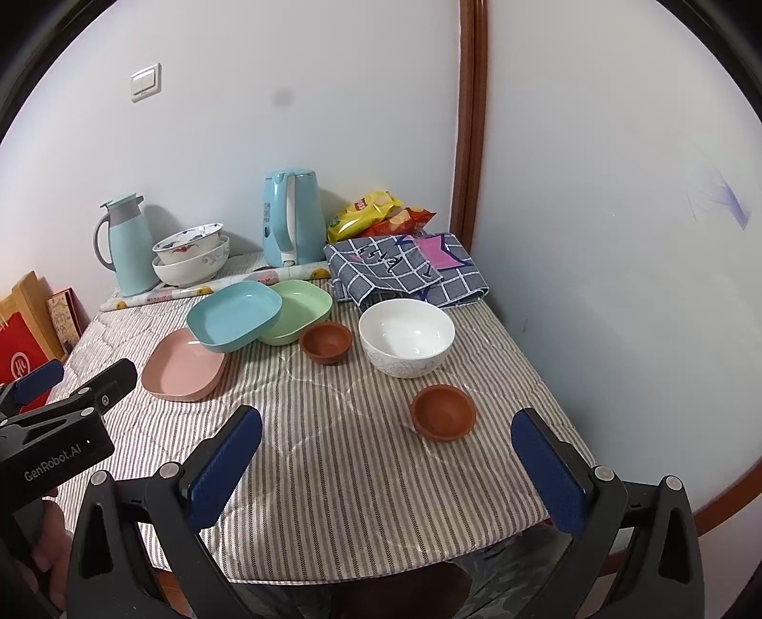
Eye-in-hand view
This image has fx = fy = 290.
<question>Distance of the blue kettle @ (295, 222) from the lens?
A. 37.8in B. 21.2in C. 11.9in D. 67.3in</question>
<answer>B</answer>
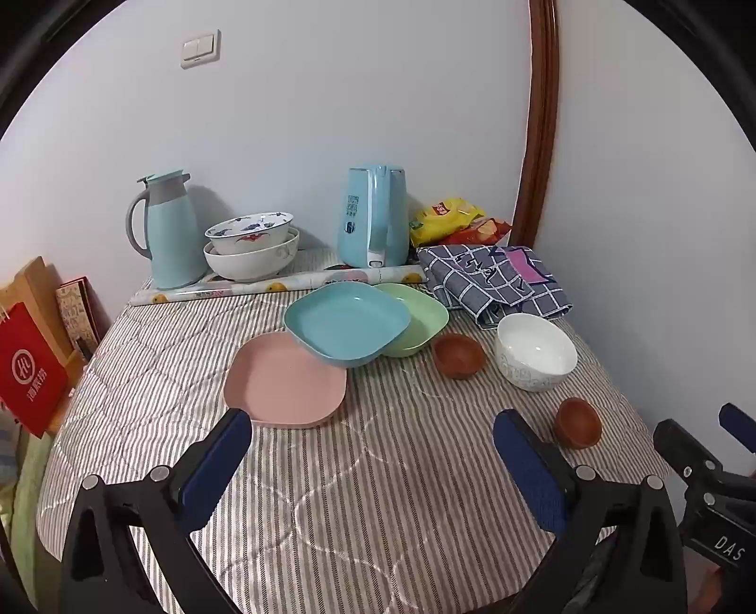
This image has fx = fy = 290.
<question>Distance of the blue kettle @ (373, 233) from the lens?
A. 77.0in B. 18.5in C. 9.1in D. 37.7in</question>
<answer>B</answer>
